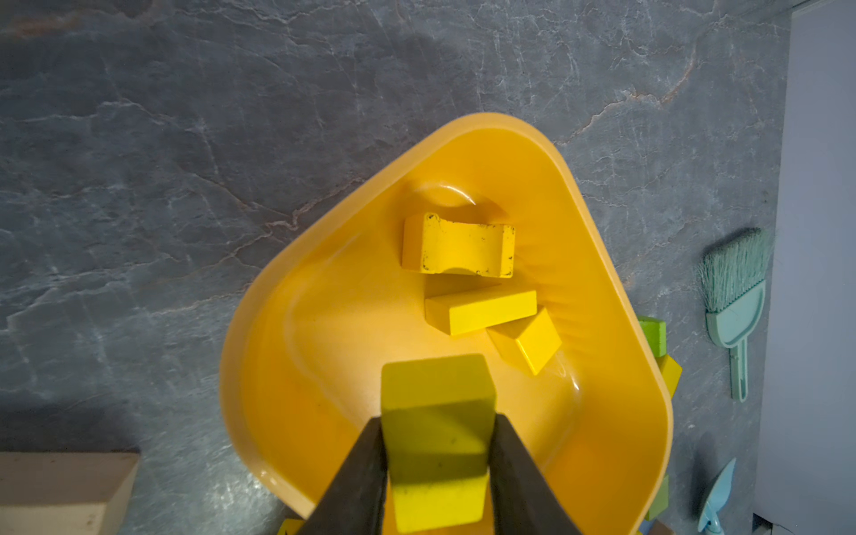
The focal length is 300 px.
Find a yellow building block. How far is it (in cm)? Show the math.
Location: (435, 403)
Edge pixels: (386, 449), (491, 437)
Apparent size = √((491 − 386)² + (449 − 437)²) = 106 px
Real size ≈ 2.8 cm
Depth = focal length × real size / apparent size = 300 × 2.8 / 106 = 7.9 cm
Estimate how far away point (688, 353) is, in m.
0.32
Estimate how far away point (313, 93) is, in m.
0.15
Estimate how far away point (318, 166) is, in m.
0.15
